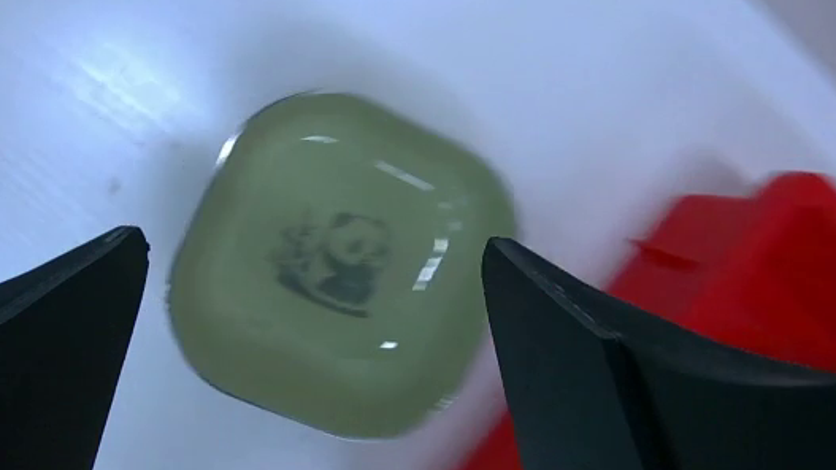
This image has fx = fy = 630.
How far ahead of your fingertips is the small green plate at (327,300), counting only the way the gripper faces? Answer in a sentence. In the pointing direction, the distance still to close between the jaws and the small green plate at (327,300) is 6.8 centimetres.
